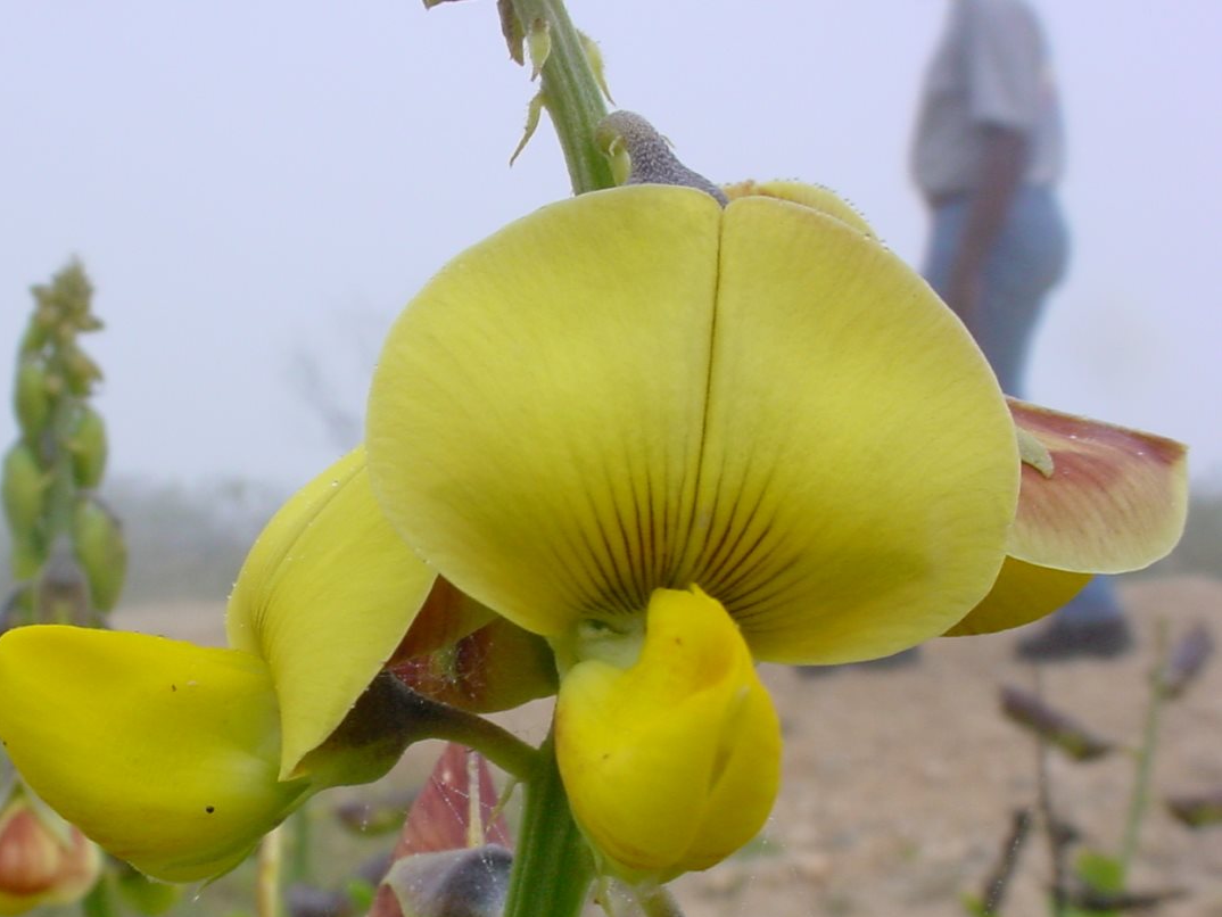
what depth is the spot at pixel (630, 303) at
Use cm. 7 cm.
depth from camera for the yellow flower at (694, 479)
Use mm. 72 mm.
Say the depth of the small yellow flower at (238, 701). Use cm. 8 cm.
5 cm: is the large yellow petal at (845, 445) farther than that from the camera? Yes.
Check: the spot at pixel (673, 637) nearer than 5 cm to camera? No.
